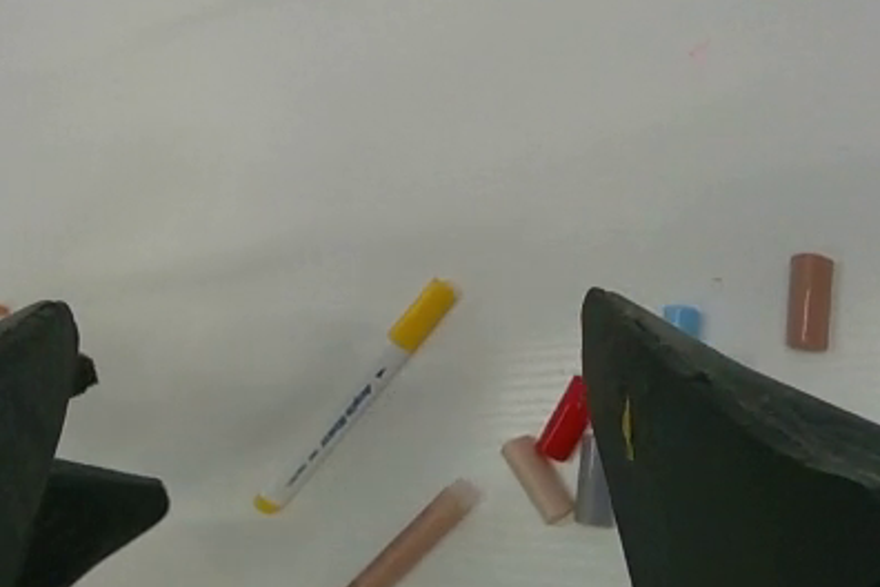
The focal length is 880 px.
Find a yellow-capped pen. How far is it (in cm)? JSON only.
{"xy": [427, 310], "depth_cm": 35.0}
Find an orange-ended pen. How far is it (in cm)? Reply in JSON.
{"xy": [456, 499], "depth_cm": 32.7}
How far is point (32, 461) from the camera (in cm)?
13.0
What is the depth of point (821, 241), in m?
0.290
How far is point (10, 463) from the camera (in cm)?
12.1
